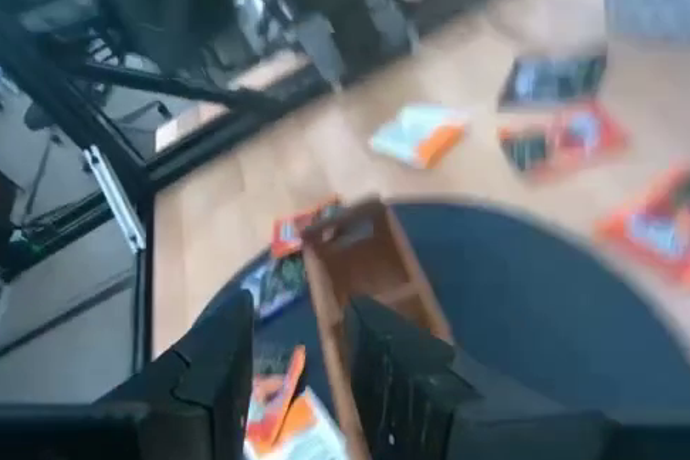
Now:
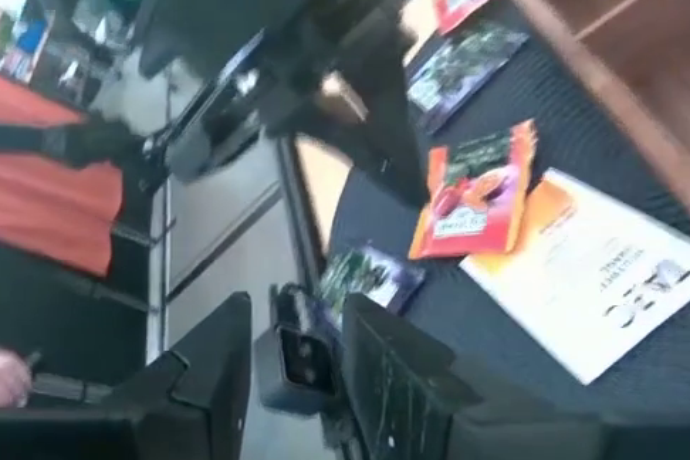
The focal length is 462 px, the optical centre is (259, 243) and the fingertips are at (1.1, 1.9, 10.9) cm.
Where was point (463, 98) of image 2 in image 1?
[273, 310]
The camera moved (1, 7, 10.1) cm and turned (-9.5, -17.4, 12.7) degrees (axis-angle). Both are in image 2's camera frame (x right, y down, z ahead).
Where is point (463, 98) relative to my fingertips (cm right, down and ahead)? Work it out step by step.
Match in image 1: (273, 310)
Lens distortion: small
Without the rotation = (273, 310) rotated by (9.5, 17.4, -12.7) degrees = (424, 214)
Shift in y = 214 − 98 = 116 px
Pixels from centre = 214 − 243 = -29 px
Depth = (focal length × move down − pixels from centre × move ahead) ÷ shift = (462 × 7 − (-29) × 10.1) ÷ 116 = (3234 − (-292.9)) ÷ 116 = 3526.9 ÷ 116 = 30.4 cm
Right of the camera ≈ 13.5 cm
Down from the camera ≈ -9.6 cm
From the fingertips = (right, down, depth) − fingertips = (13.5, -9.6, 30.4) − (1.1, 1.9, 10.9) = (12.4, -11.5, 19.5) cm
Between the fingers? no
